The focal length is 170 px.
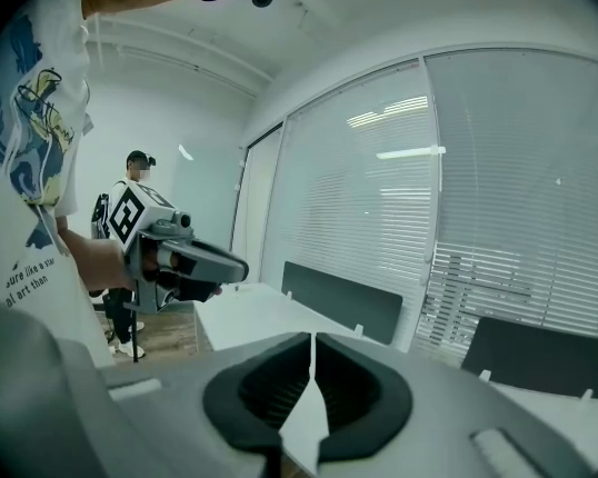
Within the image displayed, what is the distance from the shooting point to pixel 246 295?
3.284 feet

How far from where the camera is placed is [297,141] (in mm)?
1262

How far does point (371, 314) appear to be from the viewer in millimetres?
648

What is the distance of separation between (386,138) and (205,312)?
1.224 meters

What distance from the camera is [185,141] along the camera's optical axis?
5.825ft

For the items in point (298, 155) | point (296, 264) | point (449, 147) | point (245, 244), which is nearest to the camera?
point (449, 147)

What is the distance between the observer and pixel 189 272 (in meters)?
0.169

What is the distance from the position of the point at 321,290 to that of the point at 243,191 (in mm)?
1613

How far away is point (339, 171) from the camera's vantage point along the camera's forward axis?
91.9 cm

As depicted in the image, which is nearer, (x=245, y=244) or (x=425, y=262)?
(x=425, y=262)

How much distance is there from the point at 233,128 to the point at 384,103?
2147mm

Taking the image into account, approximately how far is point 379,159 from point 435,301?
27.38 inches

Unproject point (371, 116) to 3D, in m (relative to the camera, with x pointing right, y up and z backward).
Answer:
(0.400, 0.711, -0.795)

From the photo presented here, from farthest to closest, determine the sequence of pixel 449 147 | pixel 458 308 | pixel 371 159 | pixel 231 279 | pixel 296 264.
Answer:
pixel 296 264, pixel 371 159, pixel 449 147, pixel 458 308, pixel 231 279

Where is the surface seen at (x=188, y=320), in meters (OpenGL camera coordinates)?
(-1.291, -0.915, -1.636)

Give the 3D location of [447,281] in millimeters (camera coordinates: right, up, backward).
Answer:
(550, -153, -476)

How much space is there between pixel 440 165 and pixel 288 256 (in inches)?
39.52

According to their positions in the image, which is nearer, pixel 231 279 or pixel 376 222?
pixel 231 279

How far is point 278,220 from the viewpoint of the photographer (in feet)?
4.245

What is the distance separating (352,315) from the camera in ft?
2.338

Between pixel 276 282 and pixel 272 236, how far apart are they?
365mm

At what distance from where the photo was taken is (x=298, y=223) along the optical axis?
1.118 m

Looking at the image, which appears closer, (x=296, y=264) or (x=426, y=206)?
(x=426, y=206)
